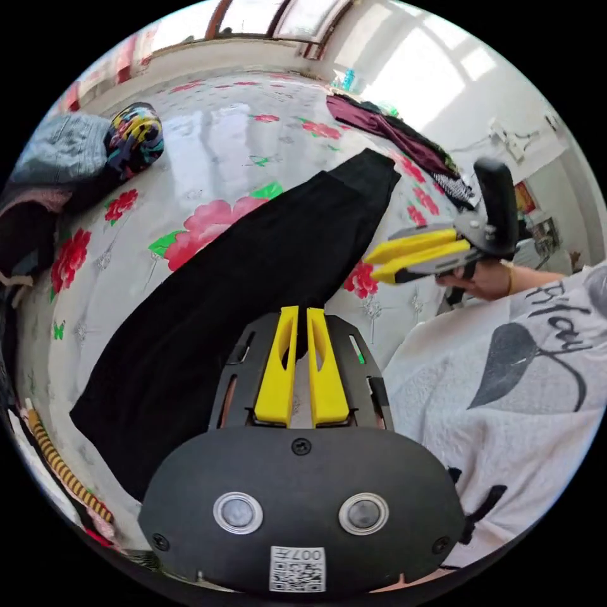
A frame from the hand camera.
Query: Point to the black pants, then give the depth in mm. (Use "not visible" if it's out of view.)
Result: (253,278), 241 mm
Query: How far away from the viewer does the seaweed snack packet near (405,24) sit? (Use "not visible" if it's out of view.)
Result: not visible
